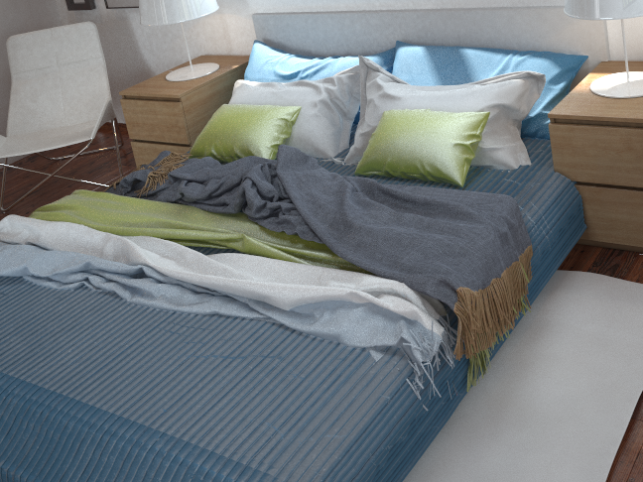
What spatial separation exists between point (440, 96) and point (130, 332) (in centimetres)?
144

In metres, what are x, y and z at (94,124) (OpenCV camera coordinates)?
(-1.23, -0.63, 4.75)

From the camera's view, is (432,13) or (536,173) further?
(432,13)

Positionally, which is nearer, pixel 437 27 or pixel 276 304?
pixel 276 304

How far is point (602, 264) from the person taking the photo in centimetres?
308

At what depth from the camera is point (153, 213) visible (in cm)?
327

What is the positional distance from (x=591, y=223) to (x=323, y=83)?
4.30ft

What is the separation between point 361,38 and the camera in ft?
13.3

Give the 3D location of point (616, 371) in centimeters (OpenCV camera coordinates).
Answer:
(83, 36, 256)

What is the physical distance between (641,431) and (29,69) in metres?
3.76

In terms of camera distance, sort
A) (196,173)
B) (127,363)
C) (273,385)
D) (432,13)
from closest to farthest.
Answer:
(273,385) → (127,363) → (196,173) → (432,13)

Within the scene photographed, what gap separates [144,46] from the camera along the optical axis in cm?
506

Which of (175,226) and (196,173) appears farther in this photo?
(196,173)

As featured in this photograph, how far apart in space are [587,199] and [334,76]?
1.24 m

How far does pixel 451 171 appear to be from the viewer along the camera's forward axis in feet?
10.2

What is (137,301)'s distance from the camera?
2.82m

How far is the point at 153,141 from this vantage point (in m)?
4.41

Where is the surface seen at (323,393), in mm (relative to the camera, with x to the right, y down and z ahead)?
(8, 358, 2261)

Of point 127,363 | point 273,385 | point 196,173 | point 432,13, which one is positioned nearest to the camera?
point 273,385

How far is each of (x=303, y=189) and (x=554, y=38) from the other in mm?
1310

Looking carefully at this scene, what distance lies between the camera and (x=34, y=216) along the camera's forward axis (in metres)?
3.42

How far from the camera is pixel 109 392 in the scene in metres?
2.45

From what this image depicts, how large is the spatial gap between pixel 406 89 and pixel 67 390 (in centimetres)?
171
